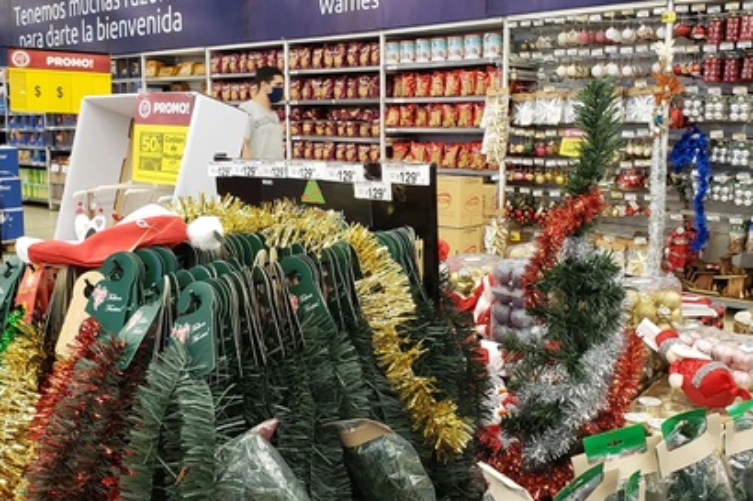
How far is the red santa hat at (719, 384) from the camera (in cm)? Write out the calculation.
Opposite edges: (682, 391), (748, 391)
Actual size ≈ 17.1 cm
Apparent size = 748 - 682 = 66 px
Focal length ≈ 860 px
Depth = focal length × actual size / apparent size = 860 × 17.1 / 66 = 222.8 cm
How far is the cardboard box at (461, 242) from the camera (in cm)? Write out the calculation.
Opposite edges: (439, 238), (484, 235)
Actual size ≈ 35.1 cm
Apparent size = √((484 - 439)² + (238 - 235)²) = 45 px
Depth = focal length × actual size / apparent size = 860 × 35.1 / 45 = 670.8 cm
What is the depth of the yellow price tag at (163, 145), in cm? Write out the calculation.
Opposite edges: (166, 92), (152, 184)
Actual size ≈ 36.7 cm
Apparent size = √((166 - 152)² + (184 - 92)²) = 93 px
Depth = focal length × actual size / apparent size = 860 × 36.7 / 93 = 339.4 cm
